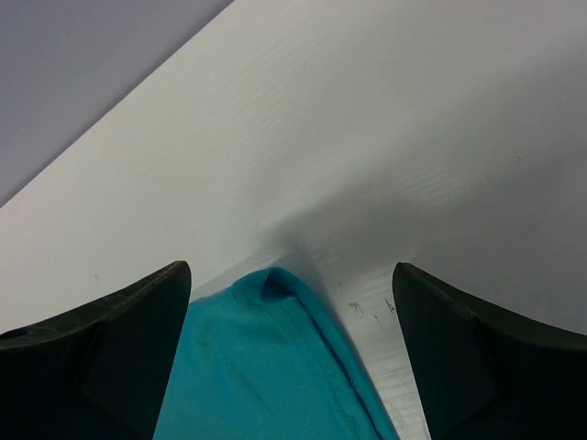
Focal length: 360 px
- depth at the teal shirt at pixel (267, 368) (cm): 19.0
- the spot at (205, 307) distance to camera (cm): 20.4
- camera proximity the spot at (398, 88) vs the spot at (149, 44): spot at (398, 88)
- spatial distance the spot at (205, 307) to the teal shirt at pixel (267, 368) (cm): 4.8
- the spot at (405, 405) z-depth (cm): 16.2
